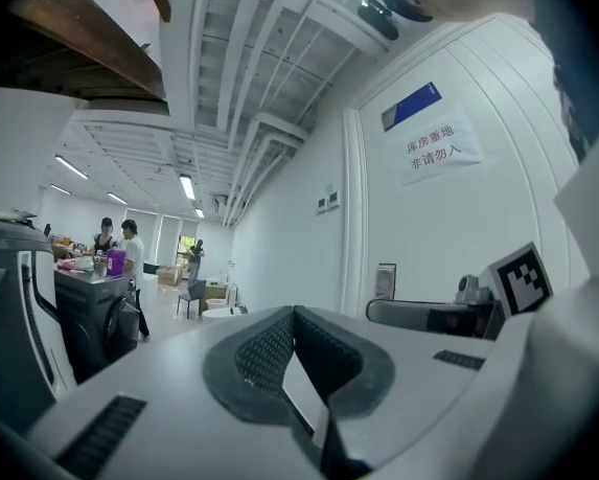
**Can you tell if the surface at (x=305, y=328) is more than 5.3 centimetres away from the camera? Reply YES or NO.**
YES

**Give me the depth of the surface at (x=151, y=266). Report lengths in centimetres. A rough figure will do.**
359 centimetres

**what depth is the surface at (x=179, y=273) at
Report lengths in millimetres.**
3968 millimetres

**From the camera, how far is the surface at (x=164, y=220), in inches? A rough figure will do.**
138 inches

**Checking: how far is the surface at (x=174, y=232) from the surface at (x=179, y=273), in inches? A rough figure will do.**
50 inches

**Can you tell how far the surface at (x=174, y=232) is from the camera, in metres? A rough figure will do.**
3.65 metres

